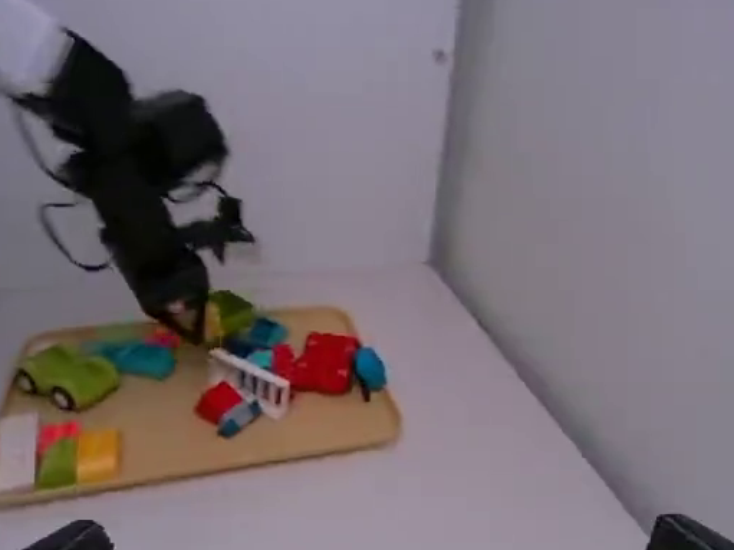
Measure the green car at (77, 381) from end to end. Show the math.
Actual span ~ 9.1 cm
Edge pixels: (20, 364), (110, 392)
Span in the image = sqrt((110 - 20)**2 + (392 - 364)**2) = 94 px
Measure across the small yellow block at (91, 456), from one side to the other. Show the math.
Actual span ~ 3.5 cm
Edge pixels: (76, 456), (118, 456)
Span in the image = 118 - 76 = 42 px
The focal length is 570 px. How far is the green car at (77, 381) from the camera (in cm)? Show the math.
Distance = focal length * actual span / span in the image = 570 * 9.1 / 94 = 55.2 cm
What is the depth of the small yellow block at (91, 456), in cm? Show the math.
Distance = focal length * actual span / span in the image = 570 * 3.5 / 42 = 47.5 cm
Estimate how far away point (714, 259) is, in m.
0.43
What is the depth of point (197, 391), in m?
0.60
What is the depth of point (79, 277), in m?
0.78
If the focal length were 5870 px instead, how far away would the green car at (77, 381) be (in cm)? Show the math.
Distance = focal length * actual span / span in the image = 5870 * 9.1 / 94 = 568.3 cm
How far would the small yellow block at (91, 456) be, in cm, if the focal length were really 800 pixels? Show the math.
Distance = focal length * actual span / span in the image = 800 * 3.5 / 42 = 66.7 cm
